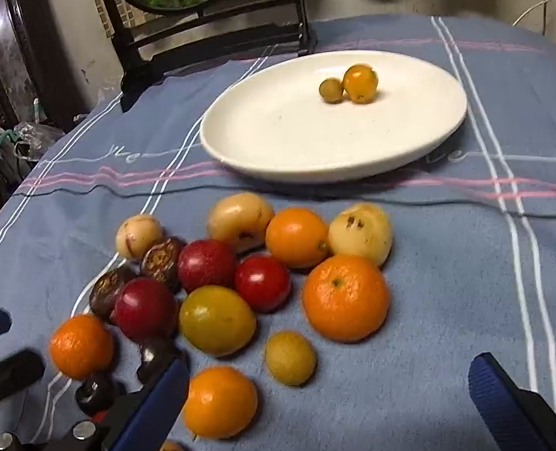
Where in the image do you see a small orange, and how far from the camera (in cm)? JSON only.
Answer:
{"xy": [220, 401], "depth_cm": 13.7}

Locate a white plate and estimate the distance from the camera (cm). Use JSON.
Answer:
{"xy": [279, 144], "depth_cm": 31.3}

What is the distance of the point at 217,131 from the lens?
1.073ft

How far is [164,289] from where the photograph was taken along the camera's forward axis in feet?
0.655

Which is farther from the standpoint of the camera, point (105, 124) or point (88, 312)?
point (105, 124)

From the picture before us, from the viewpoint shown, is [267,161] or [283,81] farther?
[283,81]

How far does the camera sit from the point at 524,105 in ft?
0.881

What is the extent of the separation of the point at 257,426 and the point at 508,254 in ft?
0.576

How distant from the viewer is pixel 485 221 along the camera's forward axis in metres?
0.191

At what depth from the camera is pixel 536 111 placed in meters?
0.259

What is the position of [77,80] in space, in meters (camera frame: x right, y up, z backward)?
(-1.064, 0.768, -1.423)

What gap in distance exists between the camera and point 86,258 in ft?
0.884

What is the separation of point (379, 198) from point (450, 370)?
0.429ft

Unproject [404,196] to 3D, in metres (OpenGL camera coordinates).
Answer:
(0.089, 0.022, -0.227)

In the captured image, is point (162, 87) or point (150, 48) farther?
point (150, 48)

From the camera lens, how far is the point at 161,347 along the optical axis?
17.3cm

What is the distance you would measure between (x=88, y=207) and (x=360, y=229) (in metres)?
0.298

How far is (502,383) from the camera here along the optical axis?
70mm

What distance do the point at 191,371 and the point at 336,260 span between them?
0.347 feet
